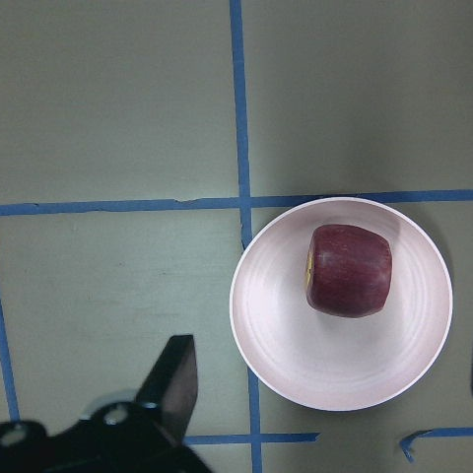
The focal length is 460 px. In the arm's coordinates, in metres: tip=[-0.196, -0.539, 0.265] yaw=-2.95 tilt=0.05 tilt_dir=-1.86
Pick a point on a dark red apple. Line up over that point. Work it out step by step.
Dark red apple: at (349, 258)
Where the gripper would land: (314, 242)
Offset right in the picture ≈ 0.026 m
Offset up in the picture ≈ -0.010 m
Picture right, in the arm's axes = (cos(yaw), sin(yaw)) = (cos(-2.95), sin(-2.95)) = (-0.982, -0.190)
Picture up, in the arm's axes = (-sin(yaw), cos(yaw)) = (0.190, -0.982)
Move = offset right * picture right + offset up * picture up = 0.026 * (-0.982, -0.190) + (-0.010) * (0.190, -0.982) = (-0.027, 0.005) m
Goal = tip + move = (-0.196, -0.539) + (-0.027, 0.005) = (-0.223, -0.534) m
Length of the move = sqrt((-0.027)^2 + 0.005^2) = 0.027 m
Lined up before moving (within 0.02 m)? 0.027 >= 0.02, so no
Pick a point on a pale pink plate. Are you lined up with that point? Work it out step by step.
Pale pink plate: at (325, 362)
Where the gripper would land: (314, 242)
Offset right in the picture ≈ 0.011 m
Offset up in the picture ≈ -0.126 m
Picture right, in the arm's axes = (cos(yaw), sin(yaw)) = (cos(-2.95), sin(-2.95)) = (-0.982, -0.190)
Picture up, in the arm's axes = (-sin(yaw), cos(yaw)) = (0.190, -0.982)
Move = offset right * picture right + offset up * picture up = 0.011 * (-0.982, -0.190) + (-0.126) * (0.190, -0.982) = (-0.035, 0.122) m
Goal = tip + move = (-0.196, -0.539) + (-0.035, 0.122) = (-0.231, -0.417) m
Length of the move = sqrt((-0.035)^2 + 0.122^2) = 0.127 m
Lined up (within 0.02 m)? 0.127 >= 0.02, so no
